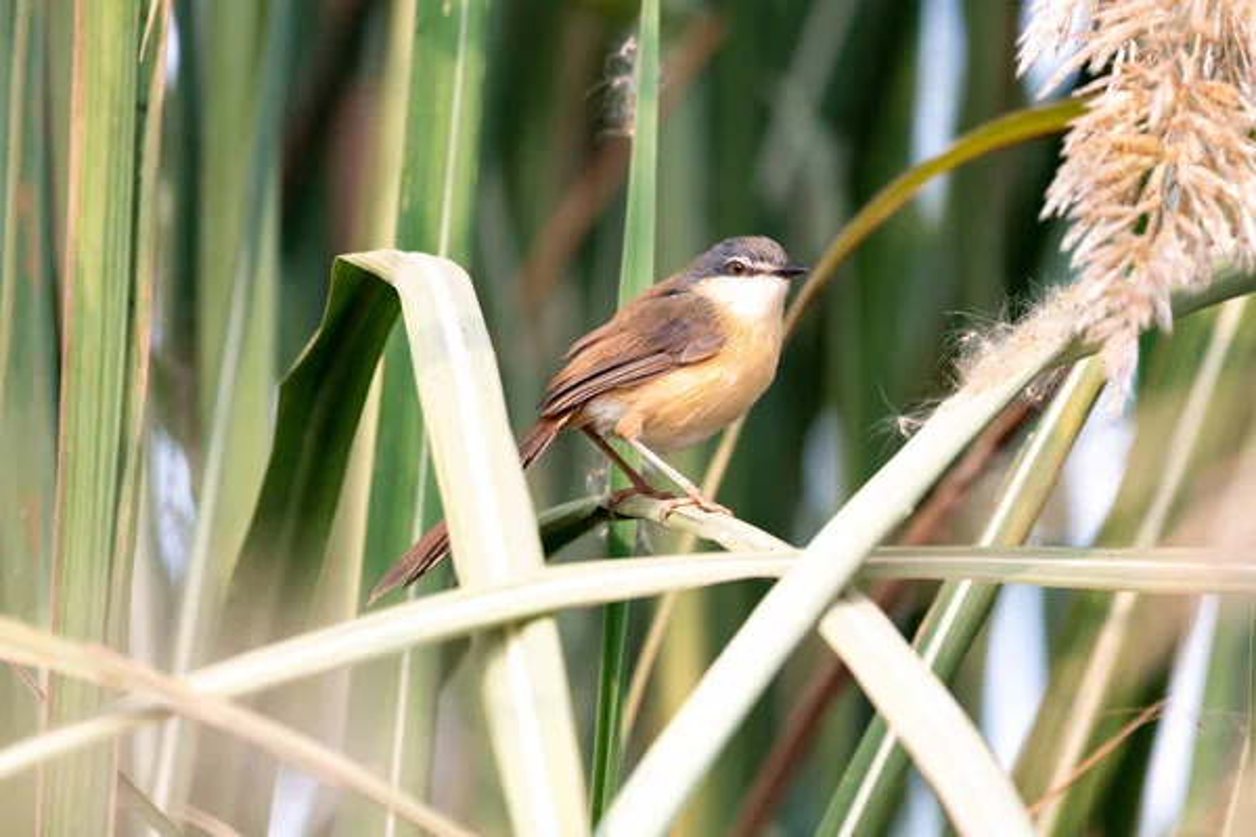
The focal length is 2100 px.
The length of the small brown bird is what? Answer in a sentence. The length of the small brown bird is about 0.136 meters.
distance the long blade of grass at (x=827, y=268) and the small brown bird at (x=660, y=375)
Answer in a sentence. The actual distance between the long blade of grass at (x=827, y=268) and the small brown bird at (x=660, y=375) is close to 0.106 meters.
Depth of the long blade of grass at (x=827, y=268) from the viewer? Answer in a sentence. From the viewpoint of this photo, the long blade of grass at (x=827, y=268) is 0.439 meters away.
